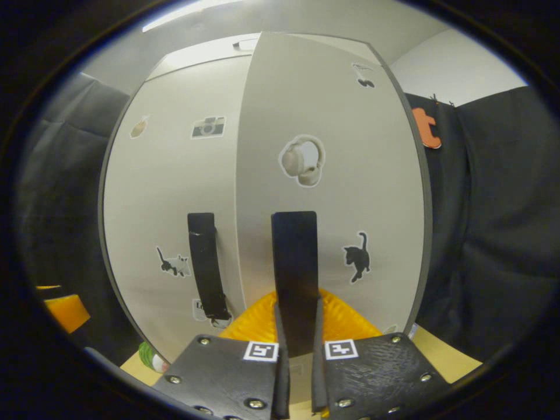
The depth of pixel (x=291, y=84) is 17.3 centimetres.
The photo places pixel (x=409, y=144) at a depth of 17.6 centimetres.
The distance between the lens and pixel (x=392, y=238) is 16.6 centimetres.
Measured point to point, pixel (x=418, y=144) and pixel (x=241, y=177) are 21.9 centimetres apart.
A string stretched from pixel (x=392, y=238) to pixel (x=409, y=144) would measure 13.4 centimetres.
